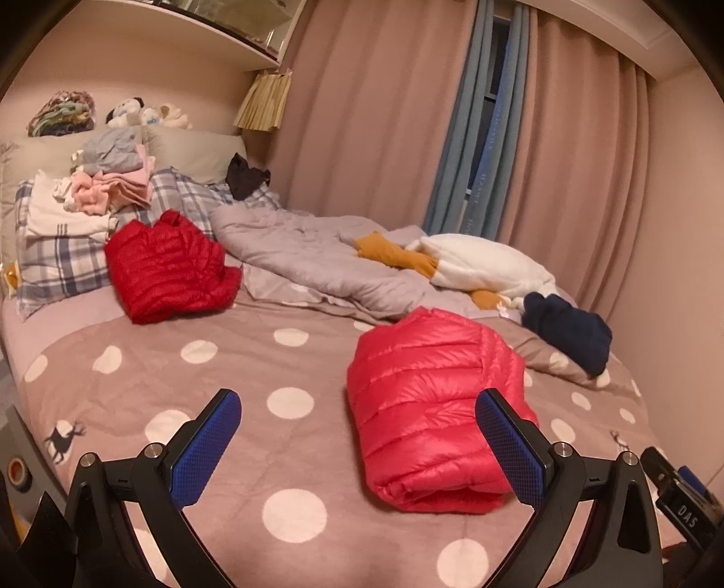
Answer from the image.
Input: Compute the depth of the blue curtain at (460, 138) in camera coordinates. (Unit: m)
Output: 0.996 meters
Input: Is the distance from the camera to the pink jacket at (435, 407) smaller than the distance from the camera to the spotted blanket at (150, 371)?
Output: yep
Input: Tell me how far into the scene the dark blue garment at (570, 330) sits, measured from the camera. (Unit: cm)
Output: 52.7 centimeters
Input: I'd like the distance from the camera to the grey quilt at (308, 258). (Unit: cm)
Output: 72.7 centimeters
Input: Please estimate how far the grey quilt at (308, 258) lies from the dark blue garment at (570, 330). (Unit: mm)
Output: 695 millimeters
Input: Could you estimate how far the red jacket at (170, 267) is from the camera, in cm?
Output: 43.8 centimeters
